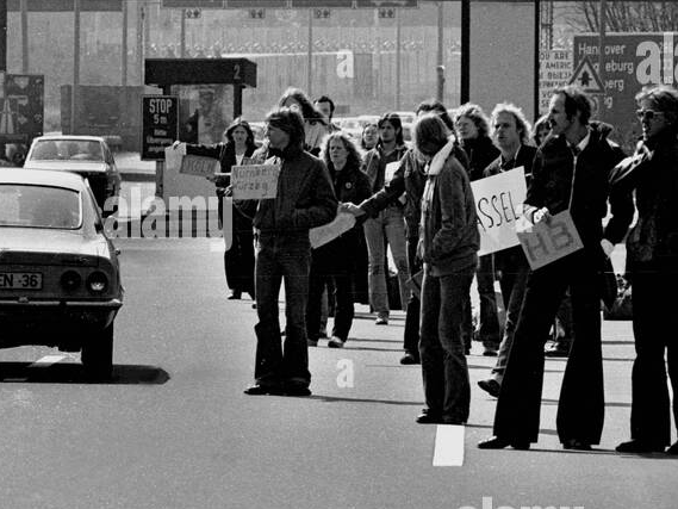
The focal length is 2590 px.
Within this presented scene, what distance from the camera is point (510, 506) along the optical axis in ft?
34.4

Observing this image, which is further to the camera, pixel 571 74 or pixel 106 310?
pixel 571 74

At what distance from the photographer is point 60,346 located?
16291 mm

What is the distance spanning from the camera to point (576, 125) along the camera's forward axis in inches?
501

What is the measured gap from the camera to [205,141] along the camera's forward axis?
44214 millimetres

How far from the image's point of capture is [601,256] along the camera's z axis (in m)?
12.6

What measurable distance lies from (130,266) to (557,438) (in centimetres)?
1724

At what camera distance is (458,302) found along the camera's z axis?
13812 millimetres

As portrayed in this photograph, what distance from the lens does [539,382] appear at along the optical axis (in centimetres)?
1274

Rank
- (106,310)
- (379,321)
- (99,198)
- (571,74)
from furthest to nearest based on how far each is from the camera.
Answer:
(571,74) > (99,198) > (379,321) > (106,310)

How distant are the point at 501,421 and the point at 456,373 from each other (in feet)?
4.03

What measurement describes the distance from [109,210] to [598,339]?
7.94 meters

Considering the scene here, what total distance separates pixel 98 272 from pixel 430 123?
9.34ft

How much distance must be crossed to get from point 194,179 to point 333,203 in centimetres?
3227

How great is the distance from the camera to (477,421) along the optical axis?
14.2 metres

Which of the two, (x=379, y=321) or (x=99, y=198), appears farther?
(x=99, y=198)

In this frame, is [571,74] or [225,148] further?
[571,74]

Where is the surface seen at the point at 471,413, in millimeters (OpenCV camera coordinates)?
(741, 890, 14636)

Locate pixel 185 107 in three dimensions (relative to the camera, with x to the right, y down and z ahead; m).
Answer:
(-2.65, -2.54, 44.82)

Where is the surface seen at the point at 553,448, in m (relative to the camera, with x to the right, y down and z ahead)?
(1.05, 0.95, 12.79)

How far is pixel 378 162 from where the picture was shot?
20713 millimetres

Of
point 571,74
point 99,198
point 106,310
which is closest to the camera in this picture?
point 106,310

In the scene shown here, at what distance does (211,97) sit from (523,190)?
31381 mm
